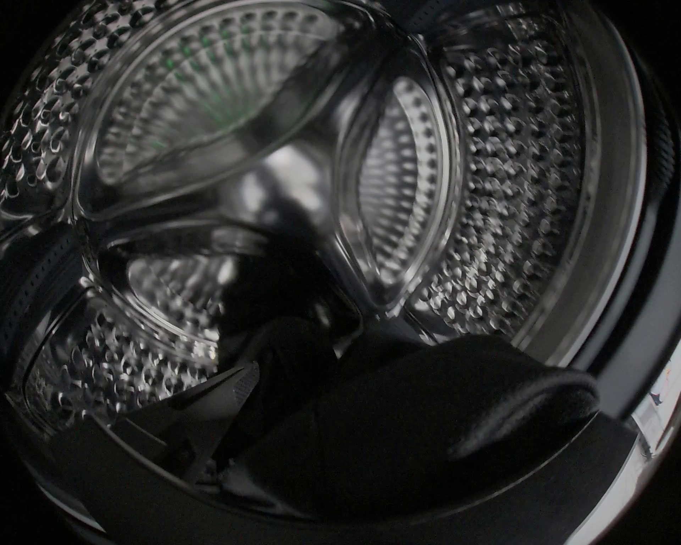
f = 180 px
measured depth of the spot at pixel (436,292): 27.7 centimeters
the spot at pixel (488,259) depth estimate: 21.1 centimeters
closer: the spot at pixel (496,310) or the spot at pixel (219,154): the spot at pixel (219,154)
